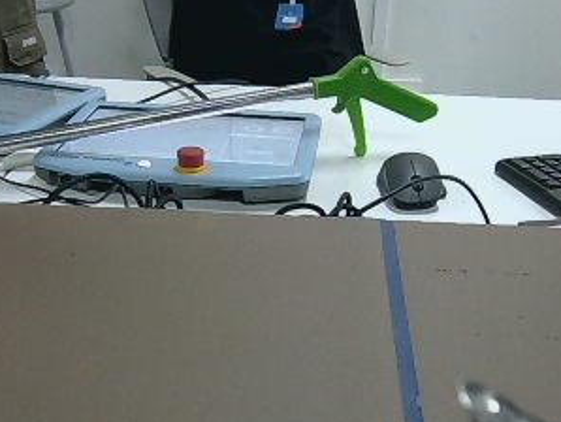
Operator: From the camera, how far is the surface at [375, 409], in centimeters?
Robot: roughly 44.2 cm
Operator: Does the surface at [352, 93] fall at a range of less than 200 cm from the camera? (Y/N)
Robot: Y
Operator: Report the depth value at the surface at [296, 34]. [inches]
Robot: roughly 72.3 in
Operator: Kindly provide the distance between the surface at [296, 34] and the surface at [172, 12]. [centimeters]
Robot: roughly 29.6 cm
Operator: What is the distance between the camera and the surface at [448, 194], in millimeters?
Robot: roughly 961 mm
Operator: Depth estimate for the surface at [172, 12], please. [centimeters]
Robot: roughly 194.0 cm
